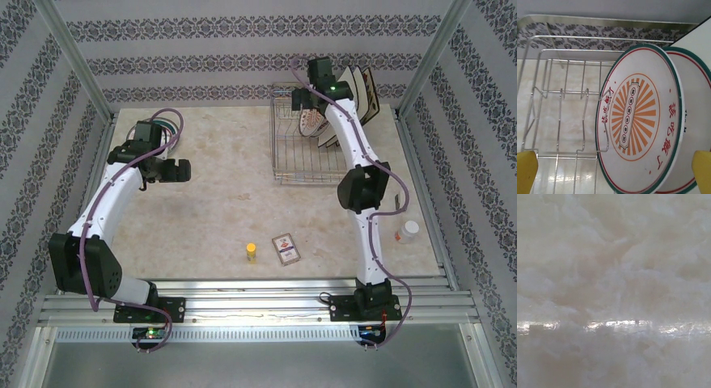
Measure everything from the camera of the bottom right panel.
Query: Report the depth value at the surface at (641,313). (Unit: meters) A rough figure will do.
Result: About 0.27 meters.
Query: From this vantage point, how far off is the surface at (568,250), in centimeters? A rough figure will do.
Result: Maybe 26 centimeters.
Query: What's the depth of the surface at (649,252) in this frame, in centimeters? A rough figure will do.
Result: I'd say 27 centimeters.
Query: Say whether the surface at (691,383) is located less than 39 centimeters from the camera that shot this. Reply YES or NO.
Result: YES.
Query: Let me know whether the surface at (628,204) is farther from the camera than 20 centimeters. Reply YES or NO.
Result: YES.
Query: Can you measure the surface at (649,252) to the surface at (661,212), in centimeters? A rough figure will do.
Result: Best guess: 4 centimeters.
